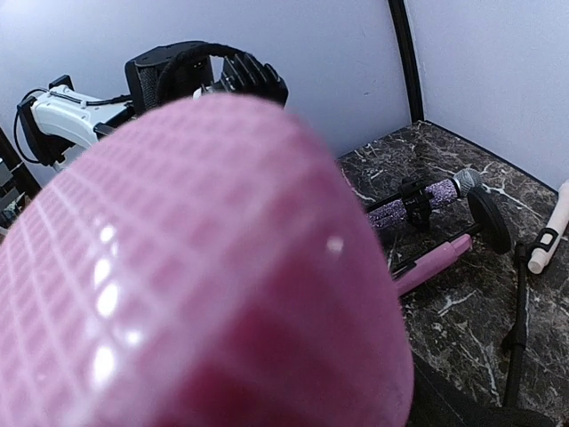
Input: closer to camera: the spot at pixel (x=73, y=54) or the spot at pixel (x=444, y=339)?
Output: spot at pixel (x=444, y=339)
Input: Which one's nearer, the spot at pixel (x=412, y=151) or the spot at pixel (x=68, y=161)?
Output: spot at pixel (x=68, y=161)
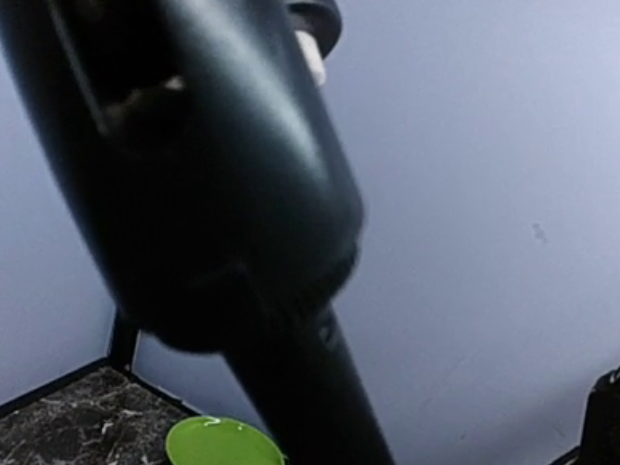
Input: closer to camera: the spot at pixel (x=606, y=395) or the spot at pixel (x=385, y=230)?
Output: spot at pixel (x=606, y=395)
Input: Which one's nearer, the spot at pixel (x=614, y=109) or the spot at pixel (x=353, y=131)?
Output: spot at pixel (x=614, y=109)
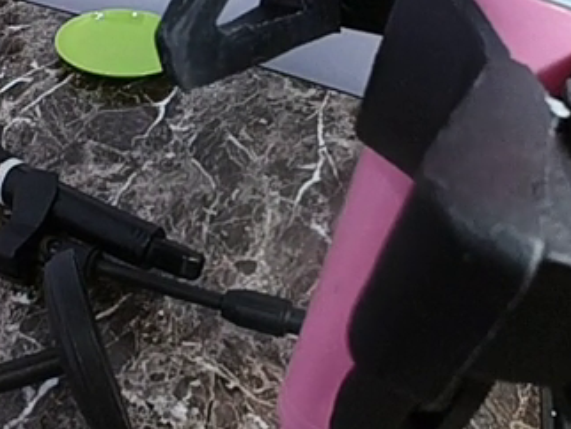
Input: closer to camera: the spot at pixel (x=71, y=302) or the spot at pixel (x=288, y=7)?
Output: spot at pixel (x=288, y=7)
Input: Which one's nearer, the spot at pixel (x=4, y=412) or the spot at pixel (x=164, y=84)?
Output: spot at pixel (x=4, y=412)
